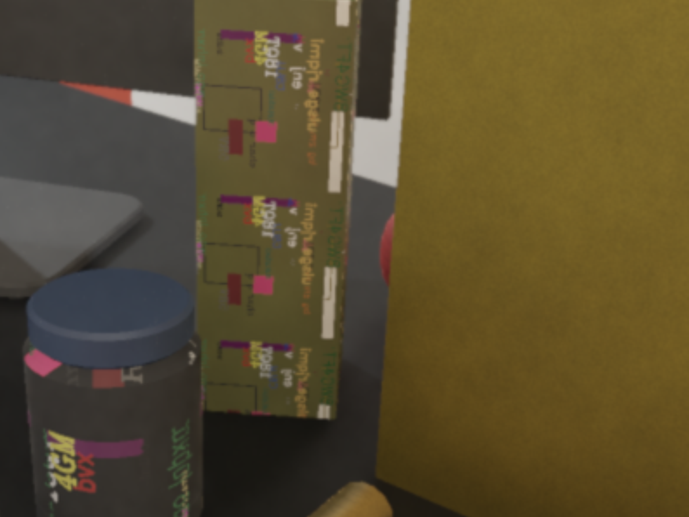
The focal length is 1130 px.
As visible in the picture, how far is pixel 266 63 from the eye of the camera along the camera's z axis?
0.49 m

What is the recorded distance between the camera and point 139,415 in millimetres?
419

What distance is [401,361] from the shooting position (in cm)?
48.2

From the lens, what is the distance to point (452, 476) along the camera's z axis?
48.4 centimetres

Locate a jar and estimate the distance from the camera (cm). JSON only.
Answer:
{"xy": [115, 412], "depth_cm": 41.5}

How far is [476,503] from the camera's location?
1.578 ft

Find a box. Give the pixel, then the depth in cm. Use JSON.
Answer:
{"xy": [273, 184], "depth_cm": 51.0}

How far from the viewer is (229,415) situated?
55.5 centimetres

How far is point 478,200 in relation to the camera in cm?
43.6

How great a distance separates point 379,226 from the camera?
2.638 ft
